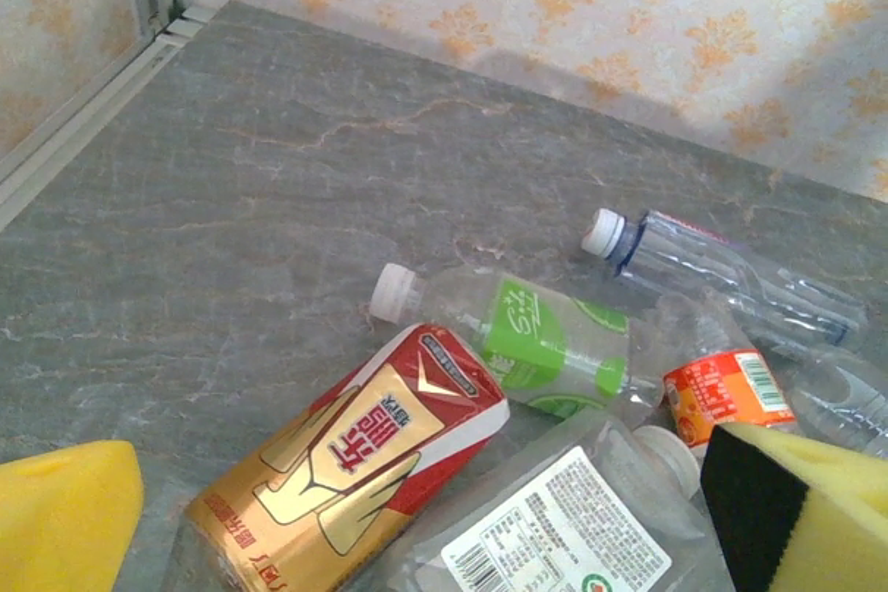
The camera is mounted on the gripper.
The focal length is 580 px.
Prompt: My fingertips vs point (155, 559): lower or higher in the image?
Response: higher

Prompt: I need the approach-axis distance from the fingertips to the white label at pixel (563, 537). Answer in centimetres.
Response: 9.6

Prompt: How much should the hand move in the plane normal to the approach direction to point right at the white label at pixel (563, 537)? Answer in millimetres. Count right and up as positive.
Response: [+62, -146]

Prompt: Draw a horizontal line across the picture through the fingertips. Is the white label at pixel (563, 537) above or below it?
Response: below

